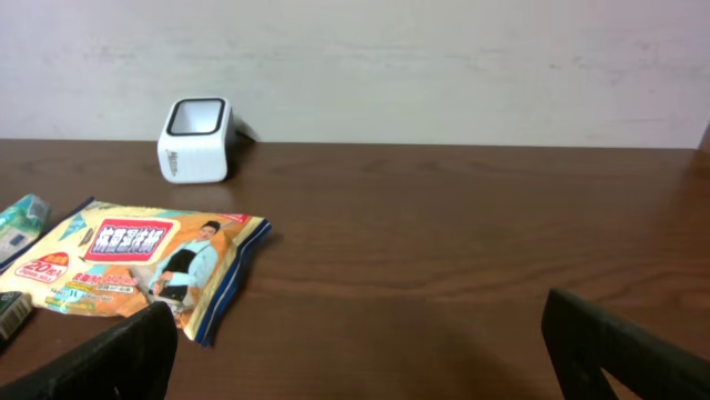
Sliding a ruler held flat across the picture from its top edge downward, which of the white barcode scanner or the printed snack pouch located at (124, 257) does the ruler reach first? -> the white barcode scanner
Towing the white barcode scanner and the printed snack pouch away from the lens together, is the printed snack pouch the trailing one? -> yes
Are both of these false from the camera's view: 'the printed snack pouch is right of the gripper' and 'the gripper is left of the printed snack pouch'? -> yes
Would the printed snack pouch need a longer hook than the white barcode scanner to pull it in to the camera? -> no
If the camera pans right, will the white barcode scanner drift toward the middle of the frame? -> no
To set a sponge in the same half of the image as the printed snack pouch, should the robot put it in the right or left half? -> left
